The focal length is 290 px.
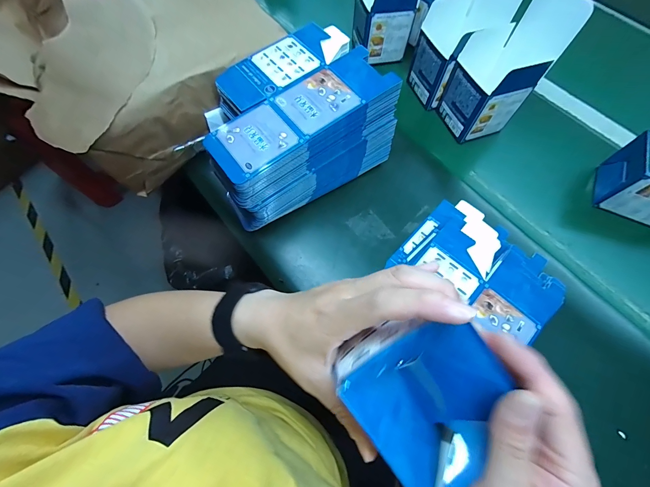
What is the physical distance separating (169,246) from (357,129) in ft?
1.586

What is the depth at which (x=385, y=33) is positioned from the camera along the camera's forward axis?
0.489 m

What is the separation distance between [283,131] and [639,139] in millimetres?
484

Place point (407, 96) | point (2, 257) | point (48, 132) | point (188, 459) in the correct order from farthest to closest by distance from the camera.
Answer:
point (2, 257) > point (407, 96) > point (48, 132) > point (188, 459)

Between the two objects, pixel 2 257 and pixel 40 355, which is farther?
pixel 2 257

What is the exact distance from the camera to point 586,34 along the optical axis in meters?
0.522

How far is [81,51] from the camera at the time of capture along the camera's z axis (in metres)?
0.382

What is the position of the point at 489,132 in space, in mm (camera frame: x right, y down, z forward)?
(265, -178, 470)

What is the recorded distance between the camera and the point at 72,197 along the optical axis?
1.196 meters

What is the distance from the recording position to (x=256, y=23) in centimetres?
43.6

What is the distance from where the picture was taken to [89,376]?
210 millimetres

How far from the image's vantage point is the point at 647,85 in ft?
1.672

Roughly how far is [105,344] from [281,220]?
244 mm

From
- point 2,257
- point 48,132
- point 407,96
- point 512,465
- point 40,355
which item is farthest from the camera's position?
point 2,257

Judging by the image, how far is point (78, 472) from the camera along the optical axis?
0.156 metres

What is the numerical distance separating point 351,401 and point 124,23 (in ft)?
1.779

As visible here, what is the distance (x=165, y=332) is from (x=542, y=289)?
42.0cm

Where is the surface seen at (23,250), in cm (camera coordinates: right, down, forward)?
(-113.8, 2.6, 110.7)

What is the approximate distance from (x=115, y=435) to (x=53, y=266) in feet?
4.237

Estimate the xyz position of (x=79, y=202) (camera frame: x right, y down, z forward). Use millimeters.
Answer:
(-1021, -171, 1218)

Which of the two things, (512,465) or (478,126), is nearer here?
(512,465)

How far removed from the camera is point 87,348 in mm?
232
